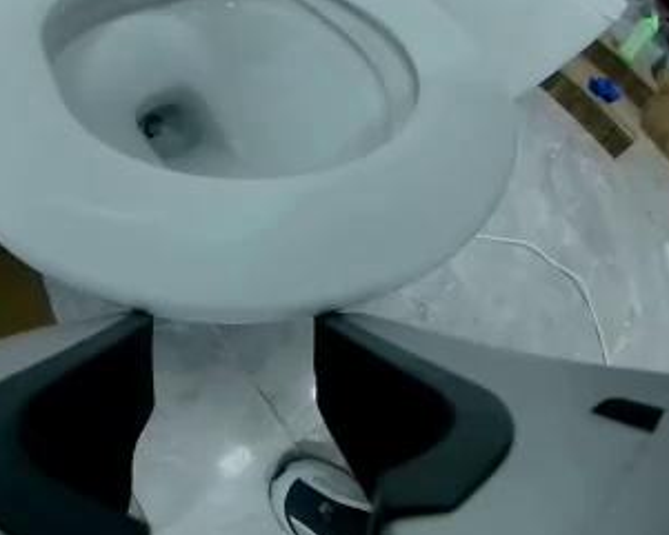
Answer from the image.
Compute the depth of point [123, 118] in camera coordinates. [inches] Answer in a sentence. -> In camera coordinates, point [123, 118] has a depth of 13 inches.
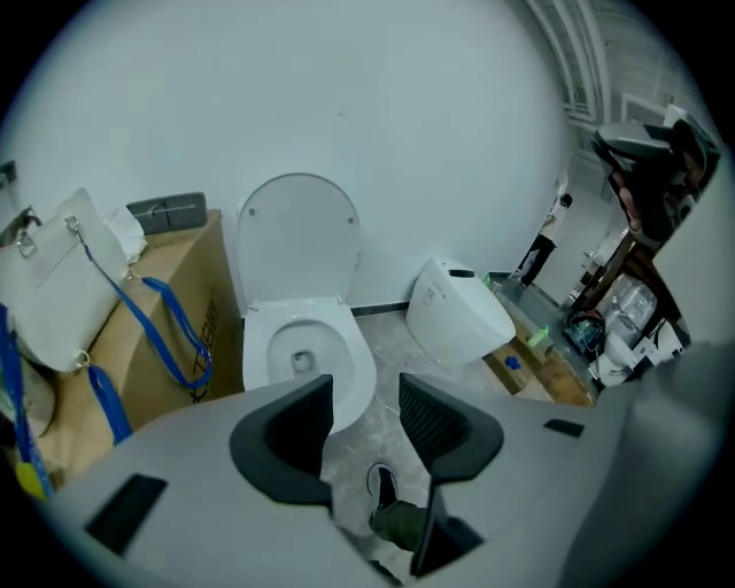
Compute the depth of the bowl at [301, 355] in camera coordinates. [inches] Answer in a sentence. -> In camera coordinates, the bowl at [301, 355] has a depth of 27 inches.
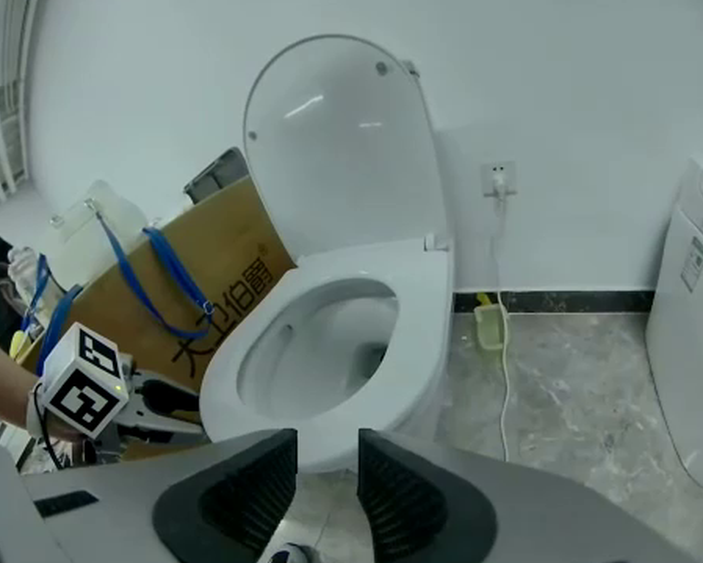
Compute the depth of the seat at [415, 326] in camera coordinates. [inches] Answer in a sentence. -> In camera coordinates, the seat at [415, 326] has a depth of 13 inches.
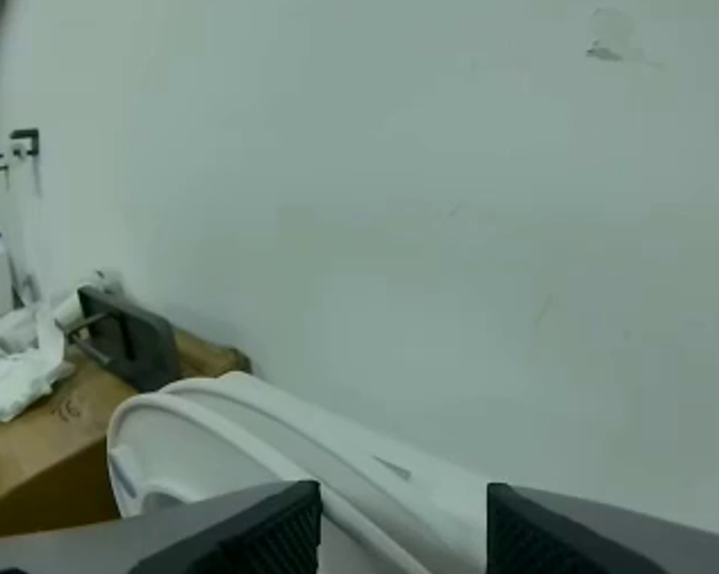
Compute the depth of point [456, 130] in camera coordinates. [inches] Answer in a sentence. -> In camera coordinates, point [456, 130] has a depth of 11 inches.
